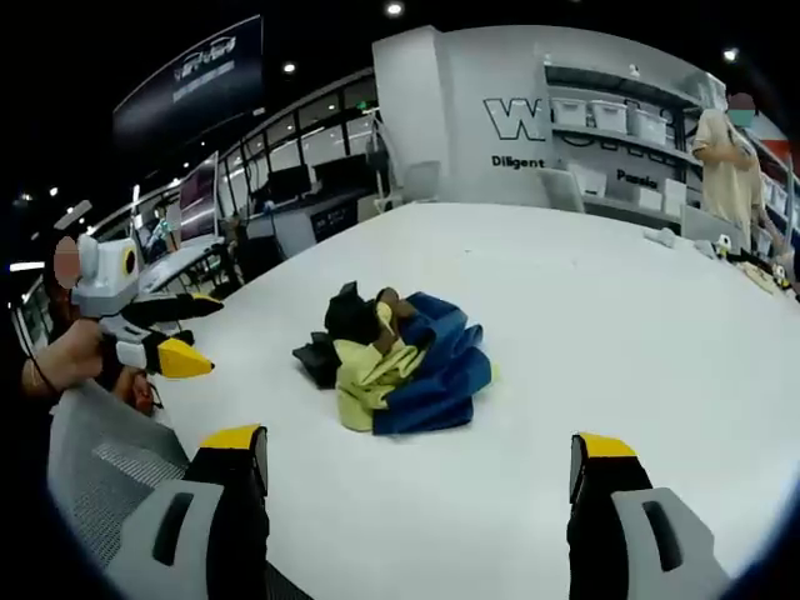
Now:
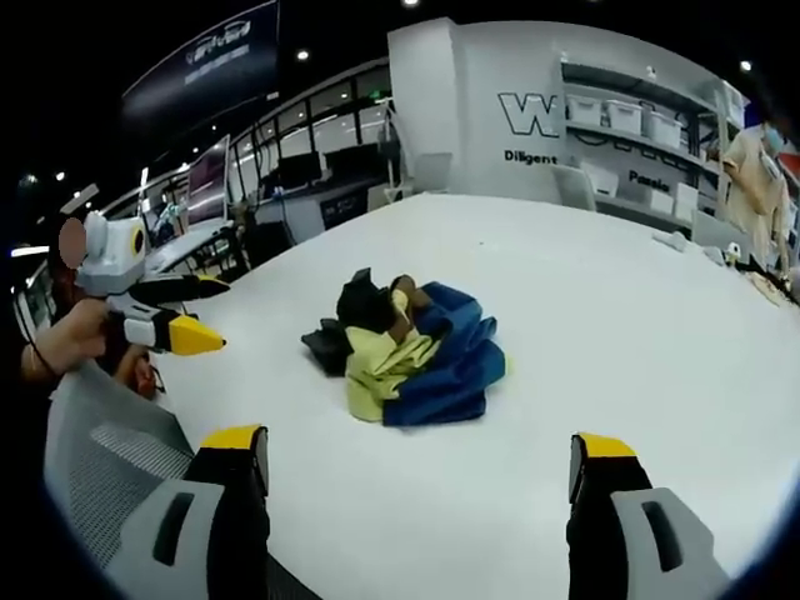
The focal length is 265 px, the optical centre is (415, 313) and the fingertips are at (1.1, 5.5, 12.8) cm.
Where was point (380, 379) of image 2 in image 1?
[368, 389]
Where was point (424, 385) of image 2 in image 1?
[411, 394]
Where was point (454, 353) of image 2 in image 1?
[439, 361]
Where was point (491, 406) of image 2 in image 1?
[479, 413]
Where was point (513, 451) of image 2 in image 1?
[503, 456]
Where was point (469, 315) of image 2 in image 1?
[453, 324]
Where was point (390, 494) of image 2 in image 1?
[383, 500]
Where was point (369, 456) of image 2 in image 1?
[361, 465]
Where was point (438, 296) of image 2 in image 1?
[423, 306]
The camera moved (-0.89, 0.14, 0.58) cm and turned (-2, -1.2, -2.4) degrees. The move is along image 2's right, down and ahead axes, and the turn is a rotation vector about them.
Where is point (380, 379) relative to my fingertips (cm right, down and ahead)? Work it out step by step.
Match in image 1: (368, 389)
Lens distortion: small
Corrected for the turn = (368, 389) rotated by (2, 1.2, 2.4) degrees = (371, 377)
Parallax in x = 371 - 380 = -9 px, too small to triangulate
Depth by eye ≈ 22.4 cm
Right of the camera ≈ -3.0 cm
Down from the camera ≈ 5.8 cm
Offset = (right, down, depth) - fingertips = (-3.0, 5.8, 22.4) - (1.1, 5.5, 12.8) = (-4.1, 0.3, 9.6) cm
Between the fingers? no
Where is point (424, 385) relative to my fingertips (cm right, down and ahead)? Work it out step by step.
Match in image 1: (411, 394)
Lens distortion: small
Corrected for the turn = (411, 394) rotated by (2, 1.2, 2.4) degrees = (413, 384)
Parallax in x = 413 - 424 = -11 px
Pixels from centre = 413 - 415 = -2 px
Depth = (focal length · move right - pixels from centre · move ahead) / parallax = (265 · (-0.89) - (-2) · 0.58) / (-11) = (-235.85 - (-1.16)) / (-11) = -234.69 / (-11) = 21.3 cm
Right of the camera ≈ 0.8 cm
Down from the camera ≈ 6.0 cm
Offset = (right, down, depth) - fingertips = (0.8, 6.0, 21.3) - (1.1, 5.5, 12.8) = (-0.3, 0.5, 8.5) cm
Between the fingers? no
